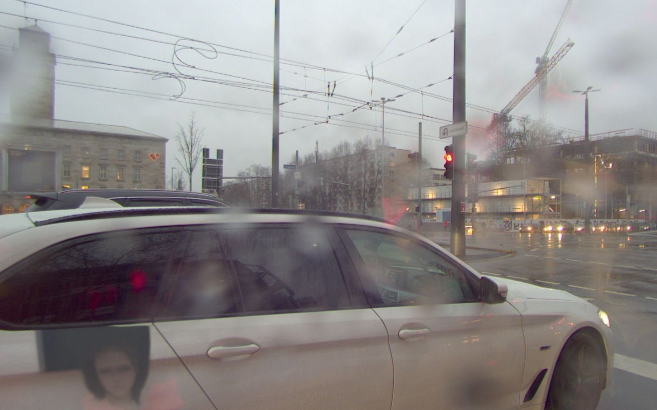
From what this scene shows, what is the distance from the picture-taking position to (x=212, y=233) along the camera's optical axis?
2.09 m

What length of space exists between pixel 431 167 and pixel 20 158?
46.9m

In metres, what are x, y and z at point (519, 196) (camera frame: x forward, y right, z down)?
(76.00, 32.20, -1.45)

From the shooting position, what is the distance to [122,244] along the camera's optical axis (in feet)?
6.38

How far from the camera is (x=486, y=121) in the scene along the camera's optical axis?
47.2 ft

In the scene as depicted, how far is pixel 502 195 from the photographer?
78790 millimetres

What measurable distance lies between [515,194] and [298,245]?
8082 cm

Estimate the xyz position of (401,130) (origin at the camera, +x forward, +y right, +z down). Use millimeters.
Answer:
(15227, 2479, -2446)

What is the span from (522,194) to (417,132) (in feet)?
219

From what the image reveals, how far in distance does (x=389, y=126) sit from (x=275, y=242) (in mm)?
13469

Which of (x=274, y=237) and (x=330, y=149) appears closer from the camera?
(x=274, y=237)

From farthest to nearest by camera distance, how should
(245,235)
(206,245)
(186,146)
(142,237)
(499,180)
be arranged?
(499,180)
(186,146)
(245,235)
(206,245)
(142,237)

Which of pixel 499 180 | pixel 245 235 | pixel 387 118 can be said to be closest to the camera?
pixel 245 235

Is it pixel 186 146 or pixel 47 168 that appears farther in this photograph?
pixel 47 168

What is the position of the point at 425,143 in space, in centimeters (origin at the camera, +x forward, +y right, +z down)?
(1520, 330, -202)

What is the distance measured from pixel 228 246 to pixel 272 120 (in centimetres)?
2393

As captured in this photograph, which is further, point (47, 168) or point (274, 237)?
point (47, 168)

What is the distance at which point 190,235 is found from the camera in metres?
2.03

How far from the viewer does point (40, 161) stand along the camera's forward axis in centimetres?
4670

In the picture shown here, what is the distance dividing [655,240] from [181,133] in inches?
1517

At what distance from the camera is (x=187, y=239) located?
6.70 ft

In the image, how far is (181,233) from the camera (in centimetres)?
203

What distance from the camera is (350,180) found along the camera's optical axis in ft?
176
